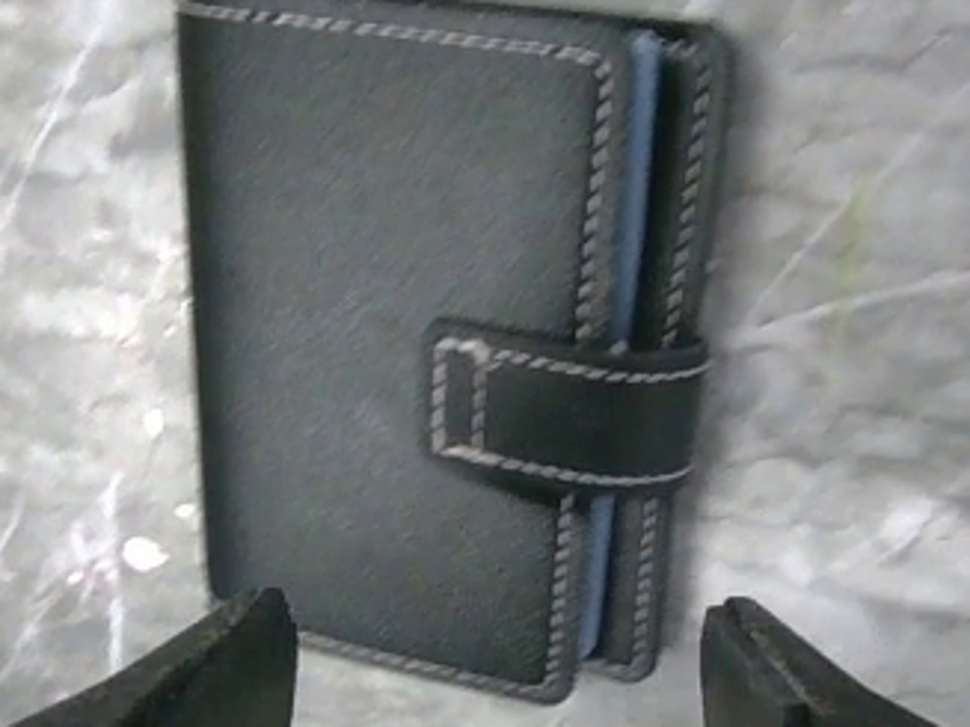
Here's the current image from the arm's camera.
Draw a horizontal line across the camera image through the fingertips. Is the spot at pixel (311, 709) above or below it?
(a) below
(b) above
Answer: (a) below
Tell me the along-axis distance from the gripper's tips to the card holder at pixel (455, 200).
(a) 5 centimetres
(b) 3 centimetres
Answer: (a) 5 centimetres
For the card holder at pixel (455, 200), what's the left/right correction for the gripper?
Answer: left: 1 centimetre
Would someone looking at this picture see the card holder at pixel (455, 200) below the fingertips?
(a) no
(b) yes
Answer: (a) no
